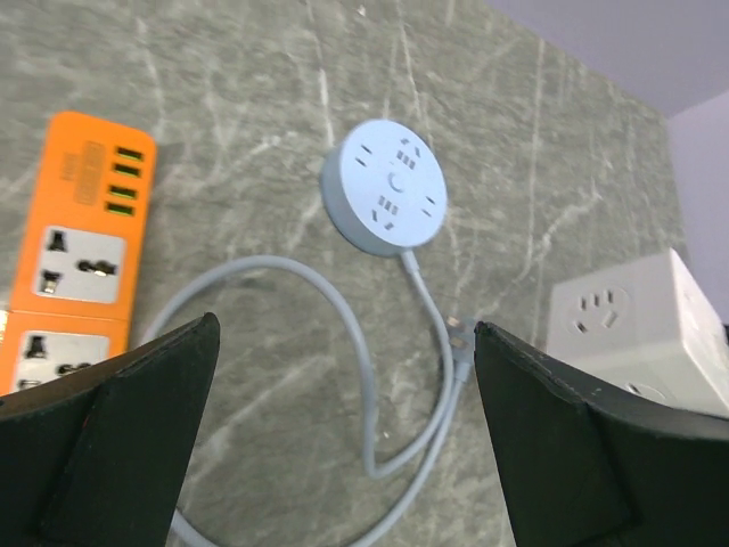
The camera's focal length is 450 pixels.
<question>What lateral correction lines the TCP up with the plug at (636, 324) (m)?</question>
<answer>Close to 0.119 m right.</answer>
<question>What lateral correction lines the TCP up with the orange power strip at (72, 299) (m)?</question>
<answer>Close to 0.131 m left.</answer>
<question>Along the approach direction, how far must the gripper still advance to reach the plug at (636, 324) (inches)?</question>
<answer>Around 0.9 in forward.</answer>
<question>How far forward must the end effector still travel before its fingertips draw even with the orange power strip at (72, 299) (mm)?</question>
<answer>40 mm forward.</answer>
